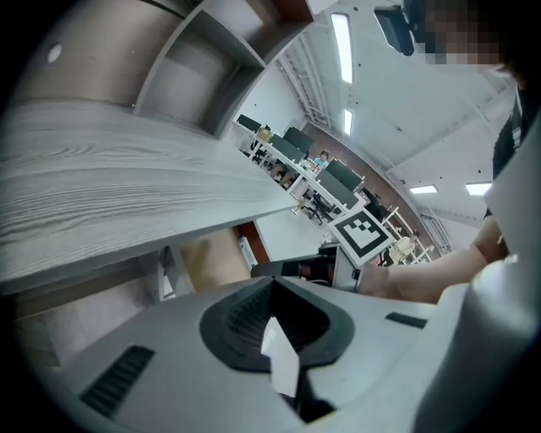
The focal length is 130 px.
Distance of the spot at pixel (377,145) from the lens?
2.129 m.
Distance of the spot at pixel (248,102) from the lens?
1.901 m.
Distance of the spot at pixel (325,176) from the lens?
1.345 m.
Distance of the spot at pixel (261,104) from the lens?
2.080 m.
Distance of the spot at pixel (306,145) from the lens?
1.526 m.
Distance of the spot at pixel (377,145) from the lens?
2.163 m.
